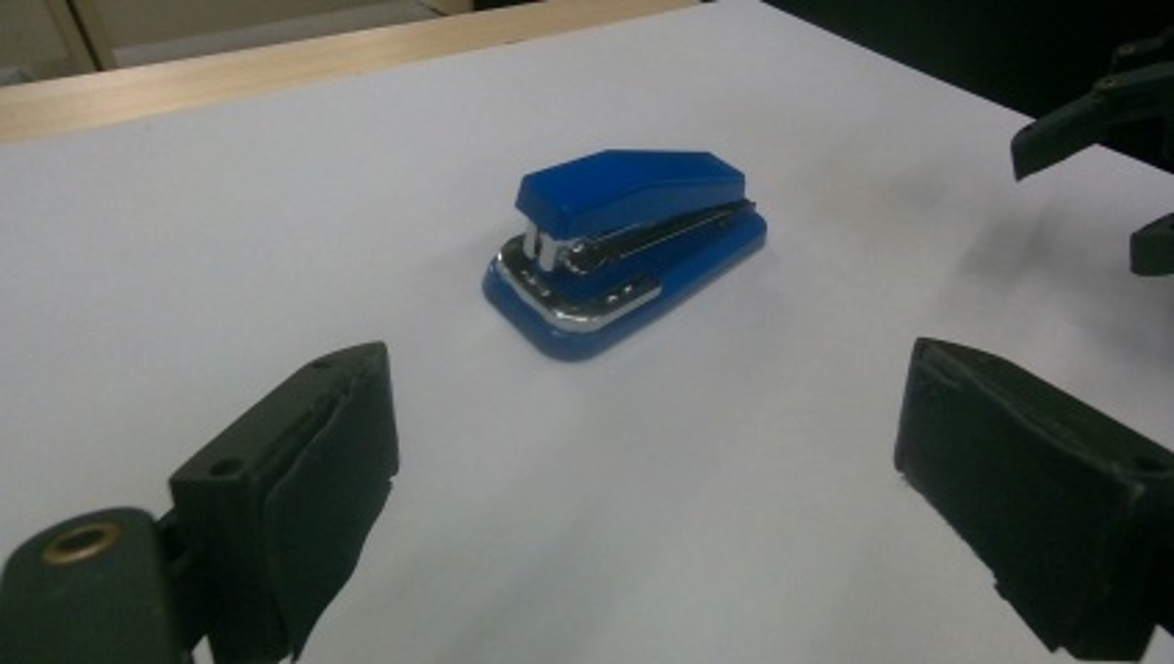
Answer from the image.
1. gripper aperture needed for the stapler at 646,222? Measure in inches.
Approx. 2.6 inches.
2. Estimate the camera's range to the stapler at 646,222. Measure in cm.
Approx. 23.2 centimeters.
